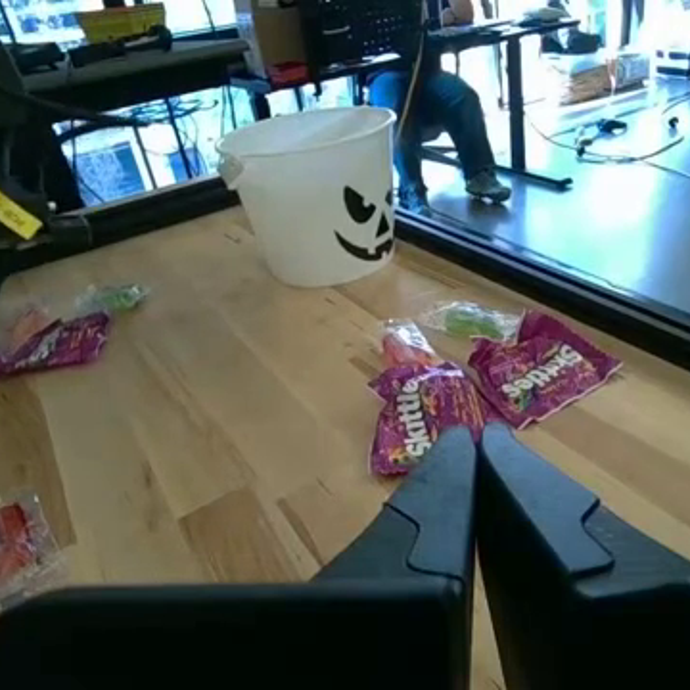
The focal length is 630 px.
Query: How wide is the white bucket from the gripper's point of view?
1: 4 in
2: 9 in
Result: 1
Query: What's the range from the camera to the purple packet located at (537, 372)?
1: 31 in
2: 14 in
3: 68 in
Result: 2
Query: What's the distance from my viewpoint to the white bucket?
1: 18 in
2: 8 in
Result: 1
